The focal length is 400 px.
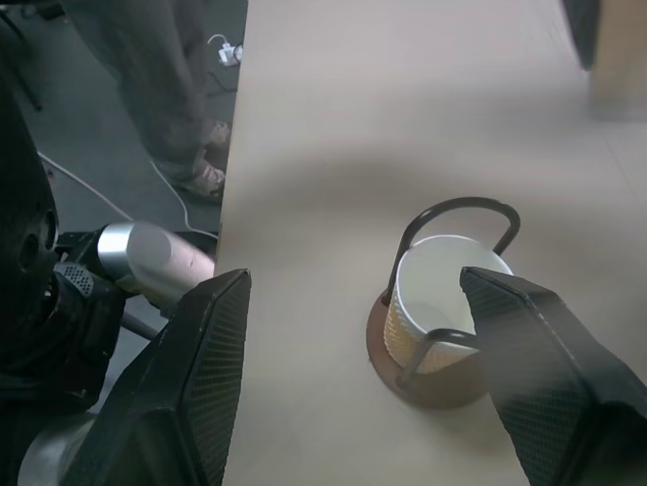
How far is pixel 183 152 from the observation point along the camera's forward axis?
1115 mm

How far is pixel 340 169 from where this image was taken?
16.03 inches

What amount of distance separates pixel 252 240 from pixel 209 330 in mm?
298

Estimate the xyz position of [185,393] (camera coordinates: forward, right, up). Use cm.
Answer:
(6.0, -2.1, -2.3)

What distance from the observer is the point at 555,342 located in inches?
2.67

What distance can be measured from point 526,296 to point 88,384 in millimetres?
444

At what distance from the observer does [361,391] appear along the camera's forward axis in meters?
0.297

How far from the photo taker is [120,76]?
0.879 metres

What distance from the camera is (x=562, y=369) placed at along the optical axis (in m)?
0.065

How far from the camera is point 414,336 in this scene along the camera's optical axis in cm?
22.4

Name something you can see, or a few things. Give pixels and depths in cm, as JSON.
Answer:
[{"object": "person", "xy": [150, 91], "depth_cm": 91.6}]

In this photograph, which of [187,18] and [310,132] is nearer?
[310,132]

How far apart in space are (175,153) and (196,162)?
9.1cm

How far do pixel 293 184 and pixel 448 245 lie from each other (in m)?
0.205

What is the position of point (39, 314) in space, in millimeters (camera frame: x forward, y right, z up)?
(327, -236, -60)

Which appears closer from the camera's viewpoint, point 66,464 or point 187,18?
point 66,464

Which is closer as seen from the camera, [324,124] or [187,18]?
[324,124]

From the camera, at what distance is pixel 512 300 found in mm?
81
